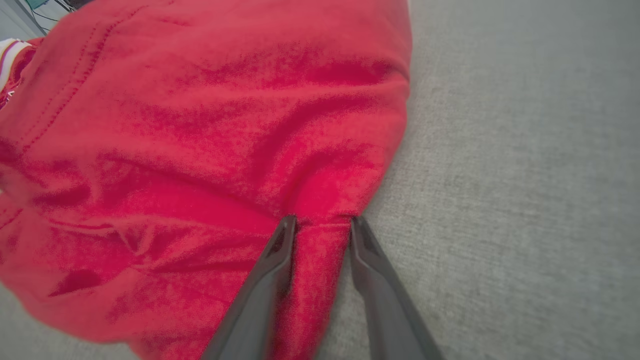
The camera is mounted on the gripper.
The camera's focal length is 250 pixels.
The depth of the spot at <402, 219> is 0.092 meters.
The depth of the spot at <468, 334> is 0.068 meters.
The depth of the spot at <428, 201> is 0.091 meters.
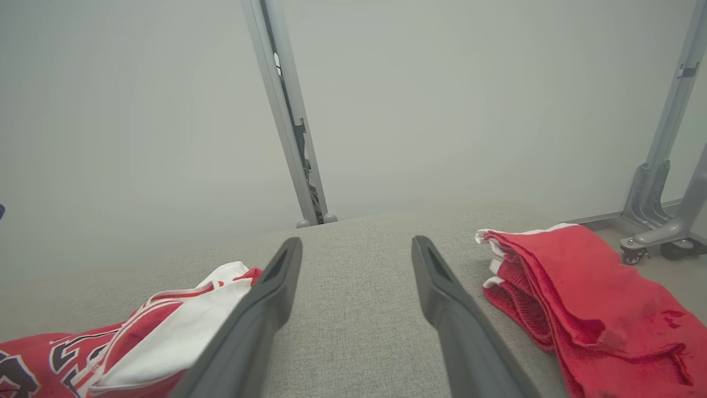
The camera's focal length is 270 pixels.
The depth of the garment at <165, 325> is 0.171 meters.
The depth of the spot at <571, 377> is 0.167 meters.
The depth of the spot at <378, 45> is 0.582 meters.
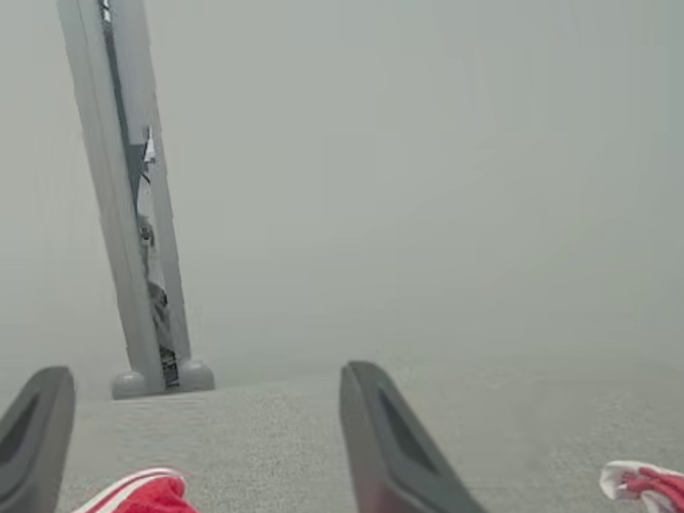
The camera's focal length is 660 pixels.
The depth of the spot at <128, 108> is 0.632 meters.
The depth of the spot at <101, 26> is 0.603 meters.
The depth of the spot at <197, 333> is 0.722 meters.
